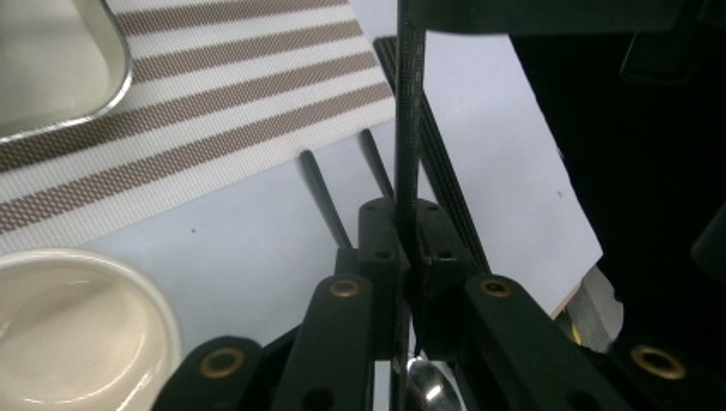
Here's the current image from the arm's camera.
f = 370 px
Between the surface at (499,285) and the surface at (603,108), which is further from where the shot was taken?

The surface at (603,108) is farther.

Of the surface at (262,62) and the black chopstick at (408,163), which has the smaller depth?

The black chopstick at (408,163) is the nearer one.

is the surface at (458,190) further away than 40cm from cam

No.

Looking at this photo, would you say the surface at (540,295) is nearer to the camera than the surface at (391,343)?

No.

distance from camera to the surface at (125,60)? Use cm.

Its depth is about 15.5cm.

